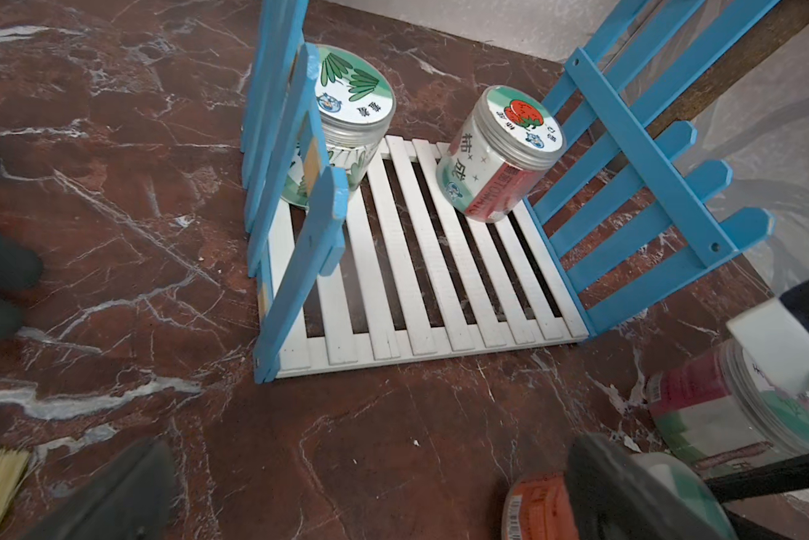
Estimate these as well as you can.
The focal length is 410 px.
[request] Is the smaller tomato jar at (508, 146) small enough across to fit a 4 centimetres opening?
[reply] Nope.
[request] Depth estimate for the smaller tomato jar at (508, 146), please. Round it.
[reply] 33 centimetres.
